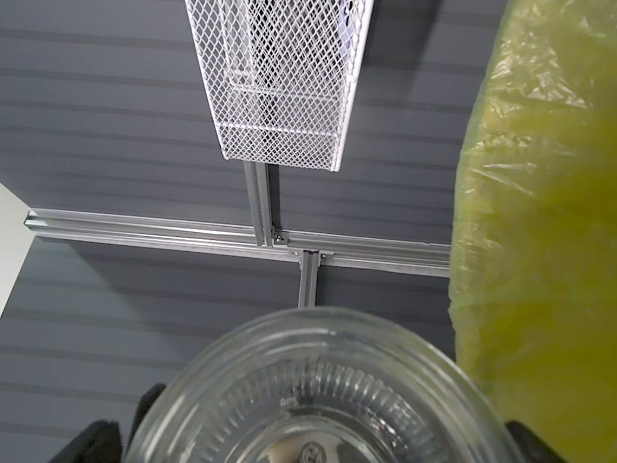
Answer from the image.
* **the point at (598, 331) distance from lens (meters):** 0.18
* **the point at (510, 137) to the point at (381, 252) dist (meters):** 0.59
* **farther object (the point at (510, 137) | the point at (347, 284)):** point at (347, 284)
